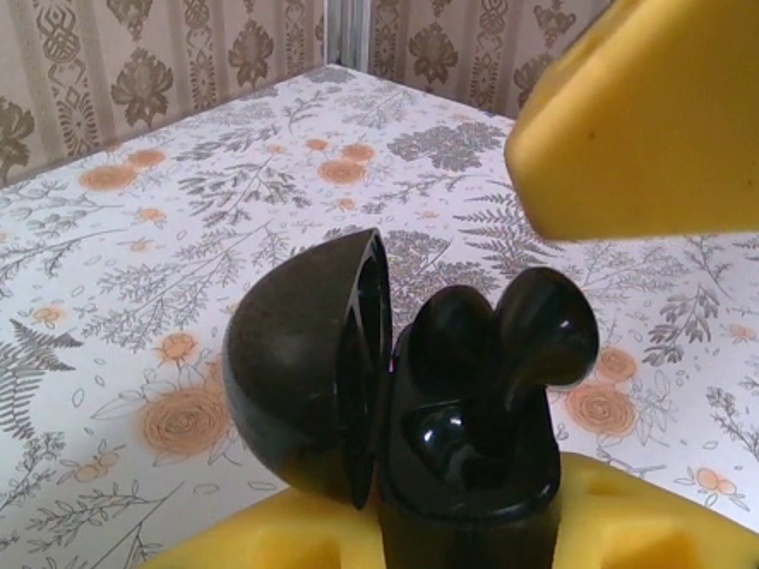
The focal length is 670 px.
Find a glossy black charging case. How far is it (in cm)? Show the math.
Position in the image: (437, 419)
Edge pixels: (229, 406), (559, 469)
Span in pixels = √((559 - 229)² + (469 - 406)²) = 336 px
True span ≈ 3.5 cm
Depth = focal length × true span / span in pixels = 670 × 3.5 / 336 = 7.0 cm
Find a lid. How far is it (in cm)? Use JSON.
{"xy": [307, 333], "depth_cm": 6.9}
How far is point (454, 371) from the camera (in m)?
0.08
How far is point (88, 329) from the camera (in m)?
0.38
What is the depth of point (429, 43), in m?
0.80
